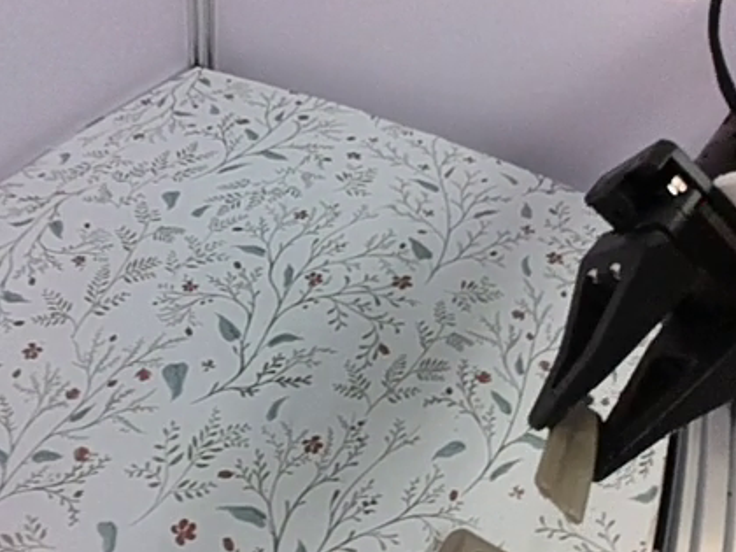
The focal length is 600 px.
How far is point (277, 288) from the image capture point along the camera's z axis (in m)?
0.50

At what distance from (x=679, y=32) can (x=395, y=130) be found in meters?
0.36

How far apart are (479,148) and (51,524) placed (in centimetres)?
64.7

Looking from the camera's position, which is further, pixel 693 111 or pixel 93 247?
pixel 693 111

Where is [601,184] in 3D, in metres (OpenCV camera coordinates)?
(0.091, -0.037, 0.221)

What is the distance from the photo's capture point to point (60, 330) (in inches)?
17.22

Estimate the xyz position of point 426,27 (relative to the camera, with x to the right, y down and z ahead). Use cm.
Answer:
(7.1, -31.0, 70.0)

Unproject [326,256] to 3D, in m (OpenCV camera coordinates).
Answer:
(-0.037, -0.017, 0.532)

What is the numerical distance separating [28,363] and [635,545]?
18.29 inches

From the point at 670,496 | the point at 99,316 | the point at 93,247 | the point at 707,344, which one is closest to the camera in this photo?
the point at 707,344

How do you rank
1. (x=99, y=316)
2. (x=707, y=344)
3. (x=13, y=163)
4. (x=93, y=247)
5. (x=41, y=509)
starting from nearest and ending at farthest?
(x=707, y=344) → (x=41, y=509) → (x=99, y=316) → (x=93, y=247) → (x=13, y=163)

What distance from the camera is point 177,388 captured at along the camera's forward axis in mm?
412

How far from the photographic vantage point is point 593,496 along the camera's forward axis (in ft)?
1.24

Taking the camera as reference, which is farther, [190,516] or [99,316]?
[99,316]

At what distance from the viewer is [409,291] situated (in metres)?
0.51

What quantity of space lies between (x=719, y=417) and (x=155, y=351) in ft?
1.52

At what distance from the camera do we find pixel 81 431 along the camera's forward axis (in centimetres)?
37.4

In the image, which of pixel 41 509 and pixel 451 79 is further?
pixel 451 79

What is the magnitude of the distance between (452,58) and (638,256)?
59.4 centimetres

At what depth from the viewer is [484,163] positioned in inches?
27.02

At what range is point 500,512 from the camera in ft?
1.19

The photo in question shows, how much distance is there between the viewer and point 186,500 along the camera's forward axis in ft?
1.14

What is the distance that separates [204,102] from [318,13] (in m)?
0.19
